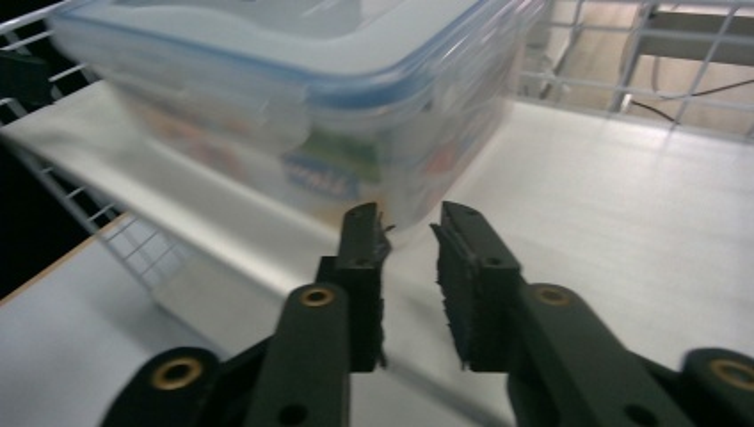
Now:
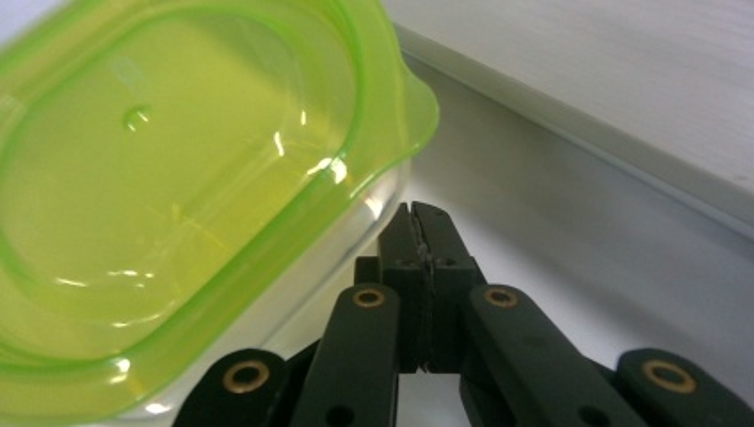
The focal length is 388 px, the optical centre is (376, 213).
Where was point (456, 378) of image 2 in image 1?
on the gripper
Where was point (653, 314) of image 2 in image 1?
out of view
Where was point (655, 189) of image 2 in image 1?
out of view
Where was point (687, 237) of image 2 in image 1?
out of view
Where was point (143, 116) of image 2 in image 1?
out of view
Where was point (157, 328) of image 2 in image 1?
out of view
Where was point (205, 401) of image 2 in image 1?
on the gripper
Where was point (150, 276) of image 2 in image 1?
out of view
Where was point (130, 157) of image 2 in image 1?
out of view
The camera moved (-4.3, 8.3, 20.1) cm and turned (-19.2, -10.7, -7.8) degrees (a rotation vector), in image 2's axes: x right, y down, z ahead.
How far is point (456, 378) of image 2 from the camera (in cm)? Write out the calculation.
Same point in image 1: it moves with the camera, so can't triangulate
Depth by eye ~ 8.0 cm
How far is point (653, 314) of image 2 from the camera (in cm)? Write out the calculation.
Same point in image 1: out of view, so can't triangulate
Depth by eye ~ 9.5 cm
